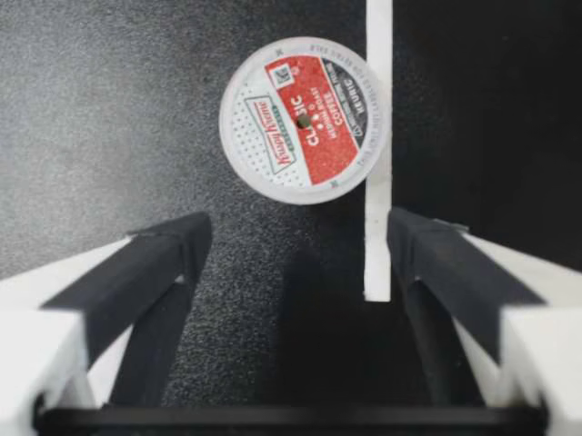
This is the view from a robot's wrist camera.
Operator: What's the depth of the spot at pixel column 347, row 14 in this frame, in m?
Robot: 0.210
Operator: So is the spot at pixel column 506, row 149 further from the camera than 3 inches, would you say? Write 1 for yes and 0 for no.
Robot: 1
